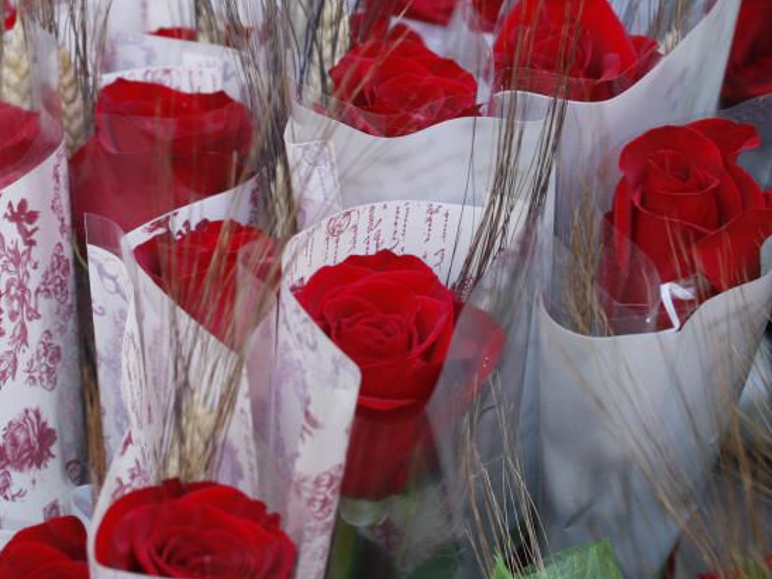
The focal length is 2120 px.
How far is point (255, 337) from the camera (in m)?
0.597
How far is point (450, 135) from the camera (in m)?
0.653
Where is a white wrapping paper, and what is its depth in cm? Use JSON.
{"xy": [654, 397], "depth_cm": 61.9}
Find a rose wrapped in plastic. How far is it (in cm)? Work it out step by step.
Pixel: (392, 358)
Edge pixels: (389, 251), (395, 493)
Size in pixels = sqrt((395 - 389)^2 + (493 - 251)^2) = 242 px
Actual size ≈ 6.8 cm
Depth = focal length * actual size / size in pixels = 2120 * 6.8 / 242 = 59.6 cm
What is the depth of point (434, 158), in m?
0.659
